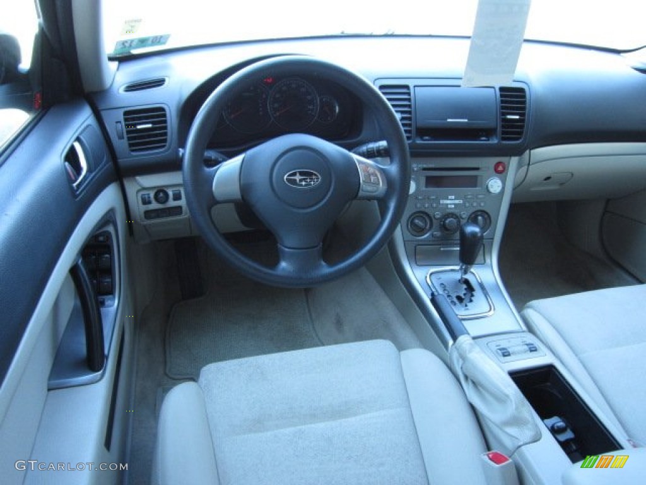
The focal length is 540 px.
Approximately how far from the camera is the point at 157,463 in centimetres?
104

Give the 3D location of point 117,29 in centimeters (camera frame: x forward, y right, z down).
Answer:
(161, -61, -63)

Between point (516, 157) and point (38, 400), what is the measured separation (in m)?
1.48

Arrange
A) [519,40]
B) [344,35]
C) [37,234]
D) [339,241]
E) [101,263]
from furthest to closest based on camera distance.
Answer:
[339,241] → [344,35] → [101,263] → [519,40] → [37,234]

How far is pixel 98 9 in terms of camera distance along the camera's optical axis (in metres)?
1.35

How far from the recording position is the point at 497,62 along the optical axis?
4.09 ft

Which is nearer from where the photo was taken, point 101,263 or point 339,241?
point 101,263

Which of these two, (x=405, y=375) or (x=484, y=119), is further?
(x=484, y=119)

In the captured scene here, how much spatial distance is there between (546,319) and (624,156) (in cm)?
81

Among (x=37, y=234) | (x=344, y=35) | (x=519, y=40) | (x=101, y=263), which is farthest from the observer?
(x=344, y=35)

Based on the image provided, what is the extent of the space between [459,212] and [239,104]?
30.6 inches

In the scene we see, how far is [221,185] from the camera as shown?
121 centimetres

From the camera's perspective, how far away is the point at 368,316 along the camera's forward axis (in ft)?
6.48

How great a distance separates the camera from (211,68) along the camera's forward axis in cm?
151

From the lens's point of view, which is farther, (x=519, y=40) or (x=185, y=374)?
(x=185, y=374)

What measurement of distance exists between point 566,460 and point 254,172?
89 centimetres

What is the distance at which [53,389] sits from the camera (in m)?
1.15

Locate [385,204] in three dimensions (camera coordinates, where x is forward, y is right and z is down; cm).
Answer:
(129, 15, -9)

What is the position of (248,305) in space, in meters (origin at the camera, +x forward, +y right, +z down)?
(2.16, -0.30, 0.25)

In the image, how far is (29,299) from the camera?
2.86 feet

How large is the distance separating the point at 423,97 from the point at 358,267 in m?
0.65

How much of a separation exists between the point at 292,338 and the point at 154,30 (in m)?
1.15

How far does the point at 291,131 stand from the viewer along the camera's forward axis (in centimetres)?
156
